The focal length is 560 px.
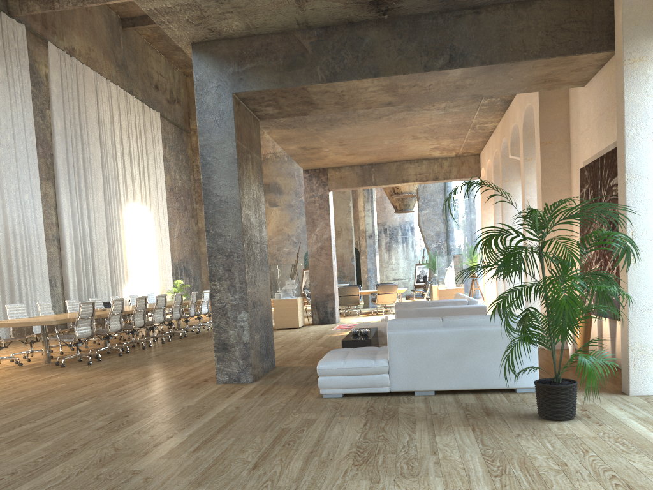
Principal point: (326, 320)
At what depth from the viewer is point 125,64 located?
21.8m

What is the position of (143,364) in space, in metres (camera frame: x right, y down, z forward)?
(-2.81, 0.67, 8.60)

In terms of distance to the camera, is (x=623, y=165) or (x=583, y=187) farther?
(x=583, y=187)

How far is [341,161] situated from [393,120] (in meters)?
3.34

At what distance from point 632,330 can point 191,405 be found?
159 inches

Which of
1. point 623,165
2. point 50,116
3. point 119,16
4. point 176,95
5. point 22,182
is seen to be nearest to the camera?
point 623,165

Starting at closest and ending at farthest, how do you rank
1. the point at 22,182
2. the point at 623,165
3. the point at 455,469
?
the point at 455,469 → the point at 623,165 → the point at 22,182

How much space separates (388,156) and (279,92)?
22.8 feet

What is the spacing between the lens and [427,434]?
400cm

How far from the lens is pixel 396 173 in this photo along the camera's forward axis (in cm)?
1354

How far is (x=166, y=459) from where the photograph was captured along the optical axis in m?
3.77

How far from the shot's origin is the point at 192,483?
3288mm

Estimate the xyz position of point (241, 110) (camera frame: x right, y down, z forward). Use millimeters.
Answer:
(-992, -2455, 6531)

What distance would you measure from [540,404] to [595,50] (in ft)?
12.6

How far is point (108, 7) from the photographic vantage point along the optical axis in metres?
20.6

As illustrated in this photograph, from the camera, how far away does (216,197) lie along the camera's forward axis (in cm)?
636

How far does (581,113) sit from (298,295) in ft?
76.8

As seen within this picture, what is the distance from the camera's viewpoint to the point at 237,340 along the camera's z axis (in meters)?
6.47

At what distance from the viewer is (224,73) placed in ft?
20.4

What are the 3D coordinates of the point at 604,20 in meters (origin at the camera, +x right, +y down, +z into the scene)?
(2.80, -3.02, 5.64)

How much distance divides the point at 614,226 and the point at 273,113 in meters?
4.19

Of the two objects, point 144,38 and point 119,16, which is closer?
point 119,16

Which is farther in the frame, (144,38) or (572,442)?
(144,38)
